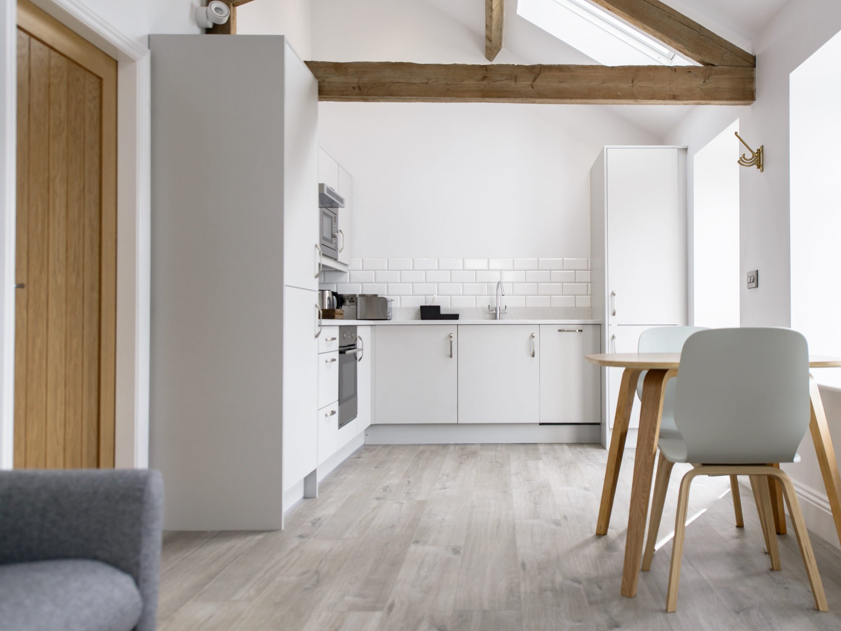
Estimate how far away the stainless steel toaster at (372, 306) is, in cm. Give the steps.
Edges: (356, 306), (391, 306)
True span: about 27.0 cm
Span in the image = 391 - 356 = 35 px
Focal length: about 670 px
Depth = focal length * true span / span in the image = 670 * 27.0 / 35 = 516.9 cm
